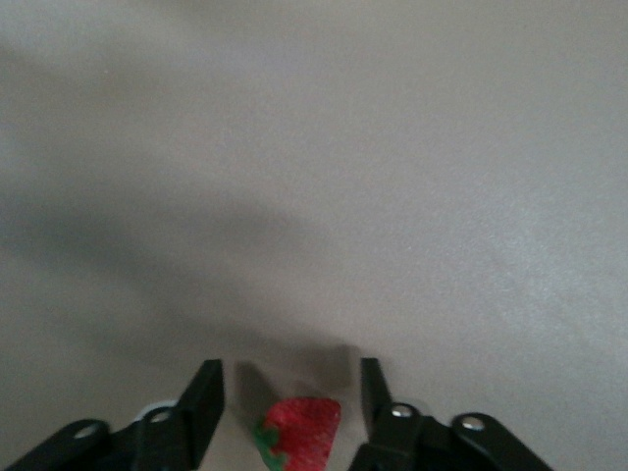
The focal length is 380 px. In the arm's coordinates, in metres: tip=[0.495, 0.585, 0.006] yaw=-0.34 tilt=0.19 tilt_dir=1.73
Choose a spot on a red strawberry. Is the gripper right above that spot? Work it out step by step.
Red strawberry: pixel (295, 434)
Spot straight below the gripper: (292, 373)
Gap right in the image ≈ 0.003 m
Gap up in the image ≈ -0.020 m
Image right, in the arm's axes = (cos(yaw), sin(yaw)) = (cos(-0.34), sin(-0.34)) = (0.943, -0.333)
Image up, in the arm's axes = (-sin(yaw), cos(yaw)) = (0.333, 0.943)
Move = gap right × image right + gap up × image up = 0.003 × (0.943, -0.333) + (-0.020) × (0.333, 0.943) = (-0.004, -0.020) m
Target = tip + move = (0.495, 0.585) + (-0.004, -0.020) = (0.491, 0.565) m
Length of the move = √((-0.004)² + (-0.020)²) = 0.02040 m
Lined up (within 0.02 m)? 0.02040 ≥ 0.02, so no
